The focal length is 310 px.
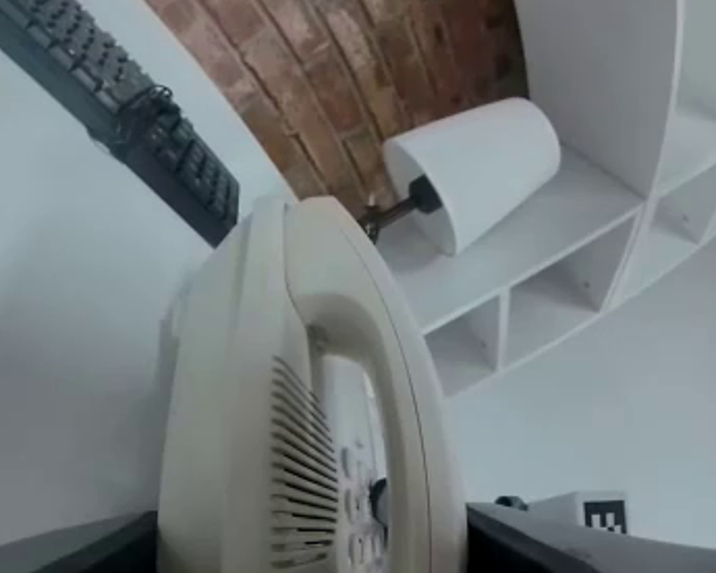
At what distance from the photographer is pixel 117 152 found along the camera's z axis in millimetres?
189

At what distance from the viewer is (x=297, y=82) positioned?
0.424 m

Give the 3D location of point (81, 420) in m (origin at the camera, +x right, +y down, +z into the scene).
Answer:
(-0.105, 0.047, 0.084)

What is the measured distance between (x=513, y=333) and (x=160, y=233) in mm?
612

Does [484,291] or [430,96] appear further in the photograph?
[430,96]

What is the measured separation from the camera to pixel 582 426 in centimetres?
68.6

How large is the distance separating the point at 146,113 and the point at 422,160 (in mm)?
250

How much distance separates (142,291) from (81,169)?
0.090 meters

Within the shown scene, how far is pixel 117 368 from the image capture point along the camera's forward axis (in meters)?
0.113

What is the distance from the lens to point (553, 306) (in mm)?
608

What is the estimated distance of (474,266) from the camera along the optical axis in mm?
408

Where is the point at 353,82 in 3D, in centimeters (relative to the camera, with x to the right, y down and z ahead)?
(0.3, -30.6, 45.4)

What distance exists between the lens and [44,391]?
75 mm

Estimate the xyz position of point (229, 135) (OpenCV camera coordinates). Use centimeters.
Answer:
(-14.7, -18.8, 35.7)

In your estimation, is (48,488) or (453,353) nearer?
(48,488)

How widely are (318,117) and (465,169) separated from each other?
0.258 meters

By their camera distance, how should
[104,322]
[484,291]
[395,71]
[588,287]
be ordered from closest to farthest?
[104,322] → [484,291] → [395,71] → [588,287]

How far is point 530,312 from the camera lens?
0.618 m

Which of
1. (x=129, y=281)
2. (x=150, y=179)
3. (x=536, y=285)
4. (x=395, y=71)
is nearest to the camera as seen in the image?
(x=129, y=281)

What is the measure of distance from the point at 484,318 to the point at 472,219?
211mm

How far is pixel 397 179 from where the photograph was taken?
1.368 feet

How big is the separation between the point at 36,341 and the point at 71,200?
0.092 meters
